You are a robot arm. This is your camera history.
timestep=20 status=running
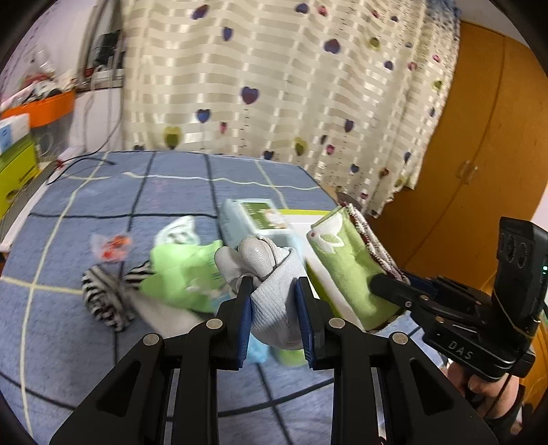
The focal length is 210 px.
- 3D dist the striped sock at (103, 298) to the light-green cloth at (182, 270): 4.1 inches.
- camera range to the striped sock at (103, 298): 6.6 inches.
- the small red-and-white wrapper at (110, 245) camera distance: 9.2 inches.
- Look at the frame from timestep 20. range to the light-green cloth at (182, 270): 8.7 inches.
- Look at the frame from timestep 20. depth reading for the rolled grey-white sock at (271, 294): 4.1 inches.
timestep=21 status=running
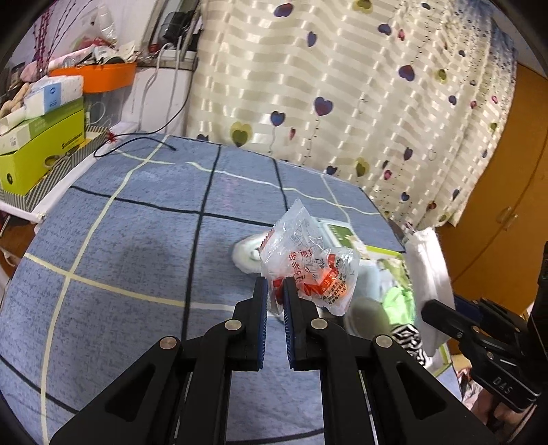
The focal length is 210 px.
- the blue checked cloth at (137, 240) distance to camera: 9.8 inches.
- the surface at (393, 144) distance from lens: 25.1 inches.
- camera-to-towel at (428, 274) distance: 4.7 inches.
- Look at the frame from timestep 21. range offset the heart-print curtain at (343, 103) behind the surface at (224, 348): 19.6 inches.
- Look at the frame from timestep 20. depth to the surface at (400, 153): 33.2 inches.
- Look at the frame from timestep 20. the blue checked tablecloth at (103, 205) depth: 12.1 inches.
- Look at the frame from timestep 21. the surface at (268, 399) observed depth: 6.6 inches.
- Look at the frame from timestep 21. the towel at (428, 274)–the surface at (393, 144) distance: 27.8 inches.
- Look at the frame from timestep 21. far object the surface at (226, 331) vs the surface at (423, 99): The surface at (423, 99).
